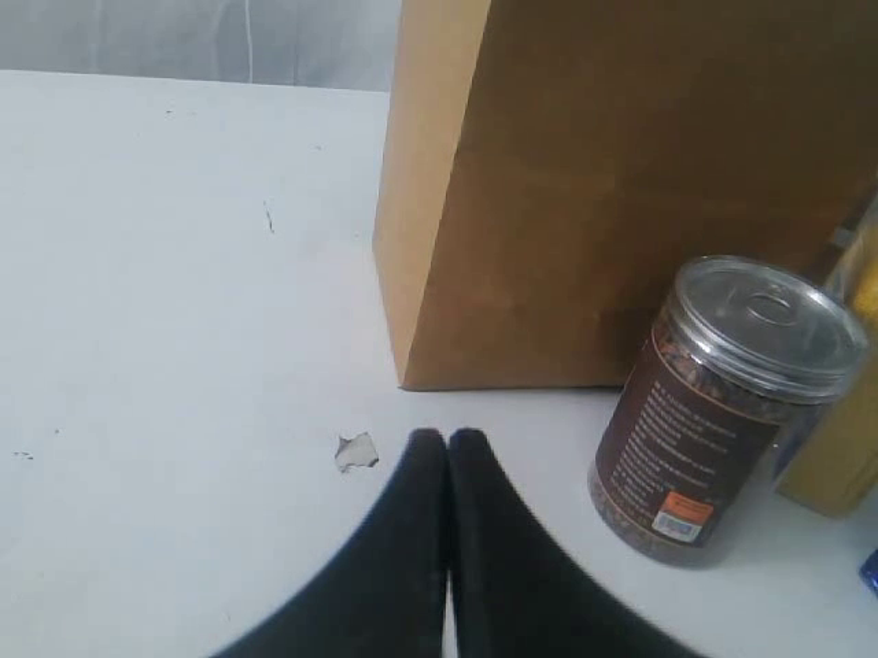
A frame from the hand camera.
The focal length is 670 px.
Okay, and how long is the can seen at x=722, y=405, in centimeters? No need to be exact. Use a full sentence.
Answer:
The true length of the can seen at x=722, y=405, not its pixel size, is 14 cm.
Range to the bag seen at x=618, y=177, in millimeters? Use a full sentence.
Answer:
Looking through the camera, the bag seen at x=618, y=177 is about 291 mm away.
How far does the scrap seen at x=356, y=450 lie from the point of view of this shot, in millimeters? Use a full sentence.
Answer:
In this image, the depth of the scrap seen at x=356, y=450 is roughly 326 mm.
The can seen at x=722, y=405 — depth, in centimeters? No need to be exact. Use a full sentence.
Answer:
Seen from the camera, the can seen at x=722, y=405 lies at a depth of 25 cm.
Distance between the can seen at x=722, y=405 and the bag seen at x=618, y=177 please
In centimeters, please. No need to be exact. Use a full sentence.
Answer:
From the can seen at x=722, y=405 to the bag seen at x=618, y=177 it is 10 cm.
